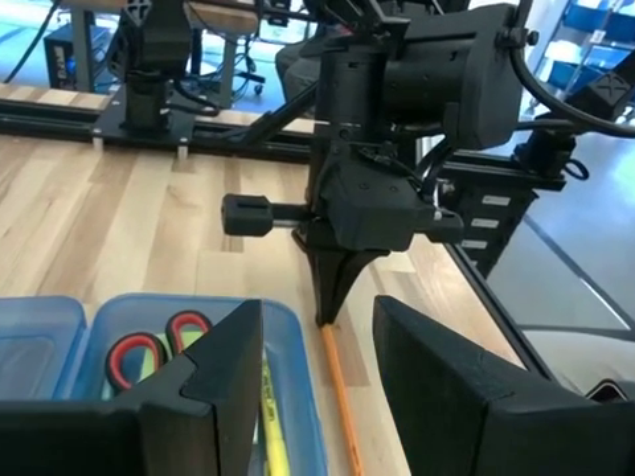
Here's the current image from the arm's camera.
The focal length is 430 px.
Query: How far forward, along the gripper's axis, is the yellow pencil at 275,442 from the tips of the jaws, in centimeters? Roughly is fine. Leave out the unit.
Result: 10
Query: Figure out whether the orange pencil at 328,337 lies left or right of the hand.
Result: right
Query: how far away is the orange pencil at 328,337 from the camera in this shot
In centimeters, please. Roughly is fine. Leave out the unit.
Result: 35
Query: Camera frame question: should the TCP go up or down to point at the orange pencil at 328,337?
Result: down
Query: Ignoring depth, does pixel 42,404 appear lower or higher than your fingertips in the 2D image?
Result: lower
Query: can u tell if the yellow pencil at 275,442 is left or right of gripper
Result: left
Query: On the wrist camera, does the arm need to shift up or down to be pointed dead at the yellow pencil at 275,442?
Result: down
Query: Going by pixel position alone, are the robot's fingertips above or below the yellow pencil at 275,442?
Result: above
